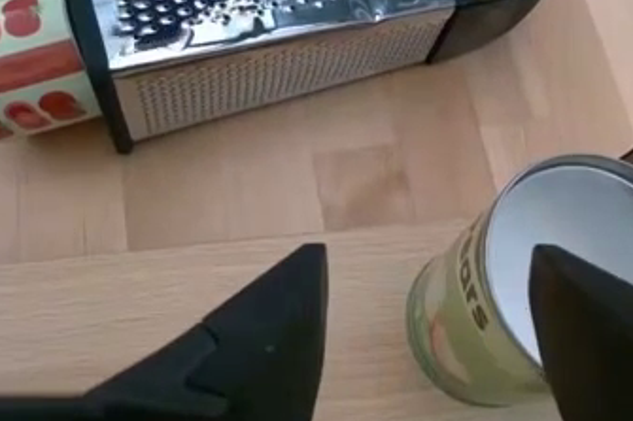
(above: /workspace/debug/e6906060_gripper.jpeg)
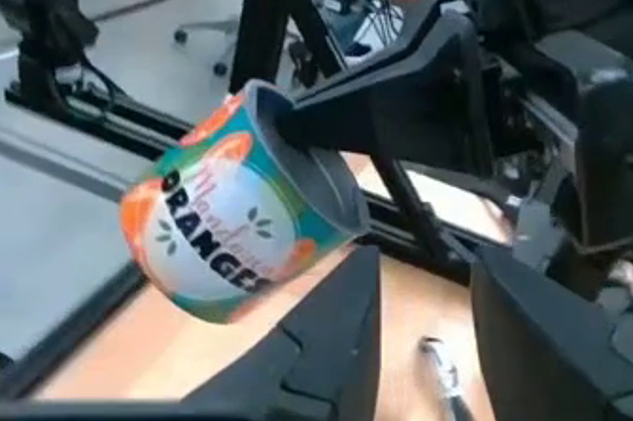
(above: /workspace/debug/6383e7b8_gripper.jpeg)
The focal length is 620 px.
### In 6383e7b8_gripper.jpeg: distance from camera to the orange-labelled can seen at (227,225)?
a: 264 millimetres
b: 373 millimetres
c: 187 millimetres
c

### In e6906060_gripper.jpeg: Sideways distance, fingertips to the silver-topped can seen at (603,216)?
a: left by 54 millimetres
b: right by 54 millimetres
b

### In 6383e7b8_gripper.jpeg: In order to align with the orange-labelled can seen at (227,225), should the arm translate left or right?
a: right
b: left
b

